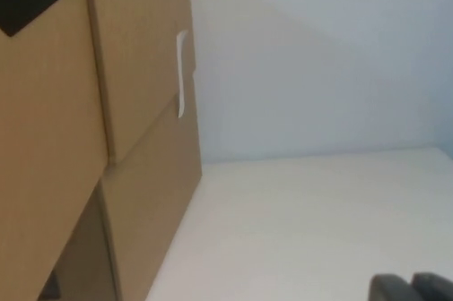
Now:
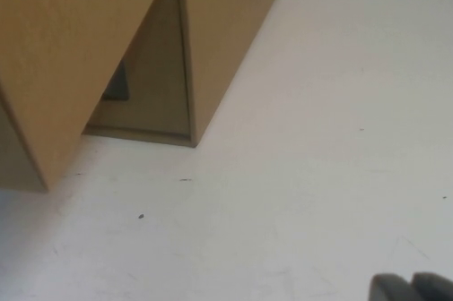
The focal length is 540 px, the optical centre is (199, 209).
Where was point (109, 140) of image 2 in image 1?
out of view
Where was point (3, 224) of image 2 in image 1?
out of view
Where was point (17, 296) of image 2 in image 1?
out of view
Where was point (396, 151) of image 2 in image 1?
out of view
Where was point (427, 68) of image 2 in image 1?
[332, 242]
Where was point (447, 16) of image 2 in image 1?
[345, 193]
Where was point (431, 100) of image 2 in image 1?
[338, 273]
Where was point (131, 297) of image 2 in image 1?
out of view
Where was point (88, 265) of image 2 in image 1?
out of view
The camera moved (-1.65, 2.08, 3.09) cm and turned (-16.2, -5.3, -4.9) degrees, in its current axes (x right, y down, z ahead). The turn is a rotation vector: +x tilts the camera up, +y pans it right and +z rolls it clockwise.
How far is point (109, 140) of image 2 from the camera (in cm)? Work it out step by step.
In image 1: out of view, so can't triangulate
Estimated depth: about 42.4 cm
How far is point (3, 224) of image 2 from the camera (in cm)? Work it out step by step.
In image 1: out of view, so can't triangulate
Estimated depth: about 35.7 cm
